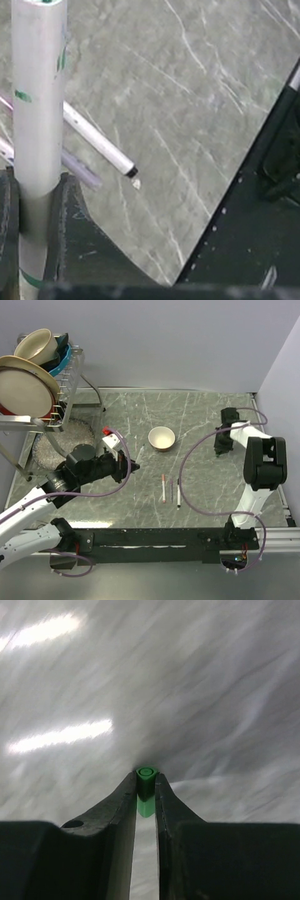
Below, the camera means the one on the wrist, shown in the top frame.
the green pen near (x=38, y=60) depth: 0.105 meters.
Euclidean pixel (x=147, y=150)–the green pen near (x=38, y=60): 0.352 meters.
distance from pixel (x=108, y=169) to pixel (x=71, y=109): 0.061 meters.
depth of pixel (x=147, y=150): 0.456 meters.
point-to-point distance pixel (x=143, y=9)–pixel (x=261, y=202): 0.223 meters.
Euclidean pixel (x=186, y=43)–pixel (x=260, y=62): 0.088 meters.
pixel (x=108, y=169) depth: 0.432 meters.
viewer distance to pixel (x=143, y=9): 0.513 meters.
